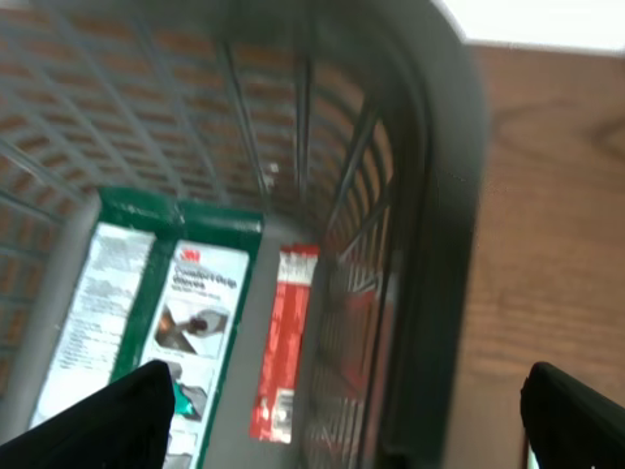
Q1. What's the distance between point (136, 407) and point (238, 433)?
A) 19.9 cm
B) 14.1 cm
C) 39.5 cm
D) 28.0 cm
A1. D)

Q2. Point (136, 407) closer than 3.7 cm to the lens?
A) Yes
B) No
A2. B)

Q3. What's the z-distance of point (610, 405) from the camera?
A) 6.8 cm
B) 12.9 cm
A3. A)

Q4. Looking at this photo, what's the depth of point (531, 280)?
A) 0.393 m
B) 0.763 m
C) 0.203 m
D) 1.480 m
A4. A)

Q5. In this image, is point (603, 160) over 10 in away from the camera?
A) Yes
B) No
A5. A)

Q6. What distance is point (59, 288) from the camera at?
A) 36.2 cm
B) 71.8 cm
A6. A)

